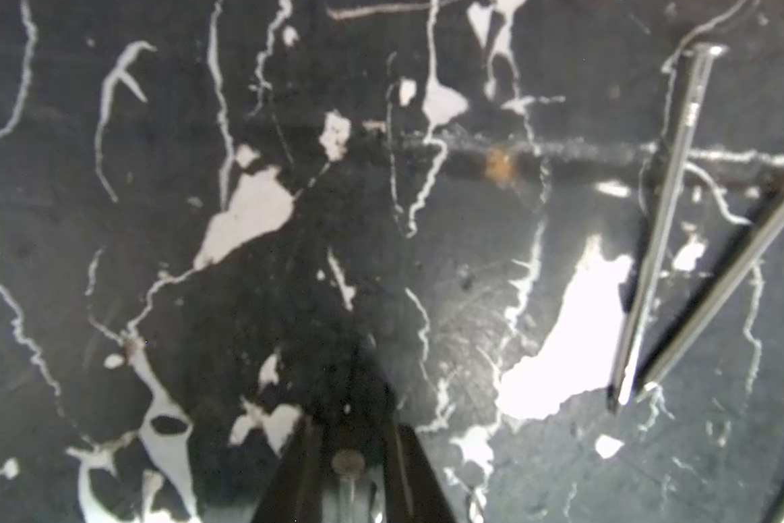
Calculate the gripper-frame translation, excluding approach, that aligns the gripper with the nail at [706, 53].
Right: 67 millimeters and up: 72 millimeters
How much more must the gripper move forward for its fingers to be level with the nail at [706, 53]?
26 millimeters
